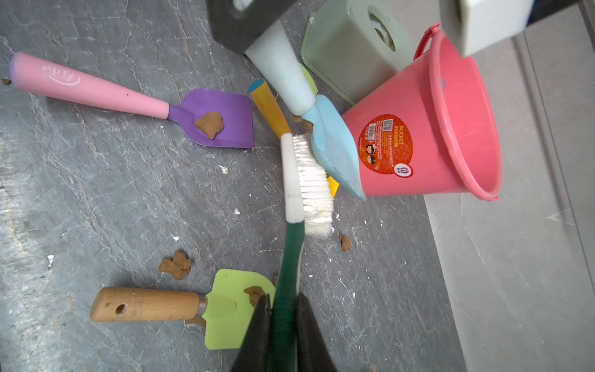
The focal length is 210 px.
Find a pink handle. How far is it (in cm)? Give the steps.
Position in the image: (102, 92)
Endpoints: (84, 104), (93, 76)
Size in the image = √((93 - 84)² + (104 - 76)²) = 29 px
Actual size ≈ 2.3 cm
Depth = focal length × actual size / size in the image = 210 × 2.3 / 29 = 16.7 cm
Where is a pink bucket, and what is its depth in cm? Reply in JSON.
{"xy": [422, 126], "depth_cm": 24.0}
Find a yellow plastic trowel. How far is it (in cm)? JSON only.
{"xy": [224, 307], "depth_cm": 23.1}
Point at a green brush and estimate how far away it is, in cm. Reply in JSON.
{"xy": [308, 198], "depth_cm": 11.7}
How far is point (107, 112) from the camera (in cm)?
20.2
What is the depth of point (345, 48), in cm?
32.7
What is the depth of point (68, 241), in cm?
17.4
